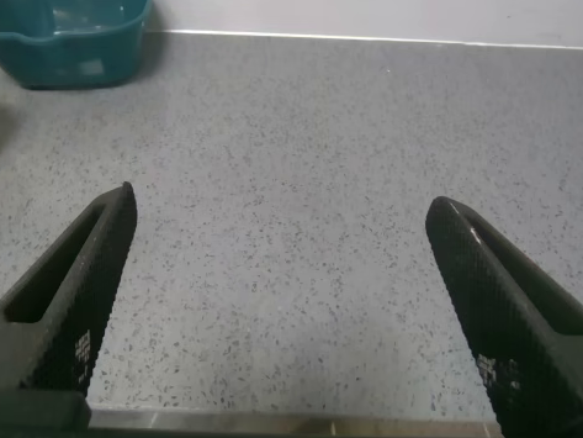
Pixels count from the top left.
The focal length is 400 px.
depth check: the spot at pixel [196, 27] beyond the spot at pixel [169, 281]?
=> Yes.
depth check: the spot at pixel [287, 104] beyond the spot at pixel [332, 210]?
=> Yes.
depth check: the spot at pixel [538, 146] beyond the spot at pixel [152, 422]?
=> Yes.
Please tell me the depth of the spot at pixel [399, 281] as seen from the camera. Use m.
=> 0.319 m.
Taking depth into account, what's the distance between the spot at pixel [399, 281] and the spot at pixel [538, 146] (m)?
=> 0.268 m.
